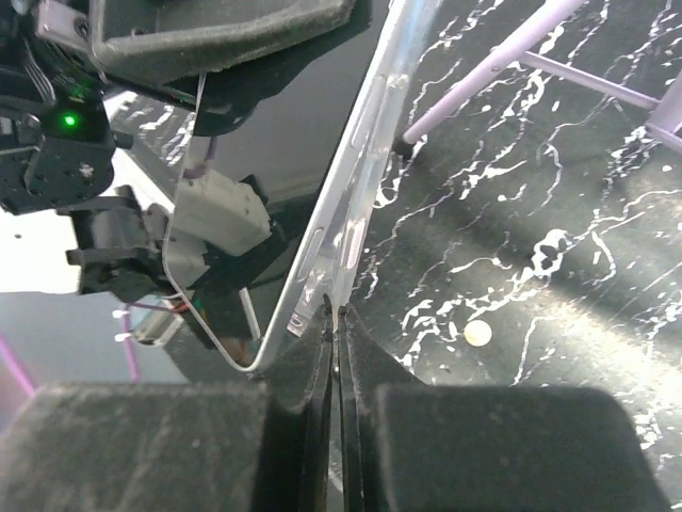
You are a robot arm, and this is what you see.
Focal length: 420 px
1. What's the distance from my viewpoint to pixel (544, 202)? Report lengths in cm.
36.0 cm
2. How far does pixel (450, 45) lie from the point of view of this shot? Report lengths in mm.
418 mm
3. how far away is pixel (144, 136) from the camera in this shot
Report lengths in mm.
550 mm
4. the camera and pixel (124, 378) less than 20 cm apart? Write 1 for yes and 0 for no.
0
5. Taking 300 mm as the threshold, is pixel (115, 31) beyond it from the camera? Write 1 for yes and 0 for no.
0
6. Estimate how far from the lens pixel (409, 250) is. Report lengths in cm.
39.4 cm
